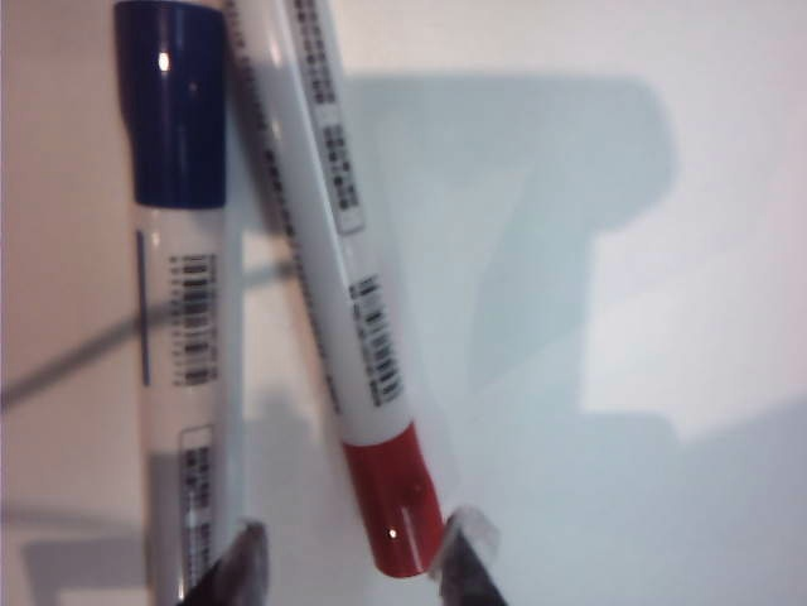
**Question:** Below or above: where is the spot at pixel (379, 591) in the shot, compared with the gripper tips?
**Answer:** Below.

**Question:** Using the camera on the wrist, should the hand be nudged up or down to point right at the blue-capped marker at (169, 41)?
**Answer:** Up.

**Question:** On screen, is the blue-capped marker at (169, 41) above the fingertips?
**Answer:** Yes.

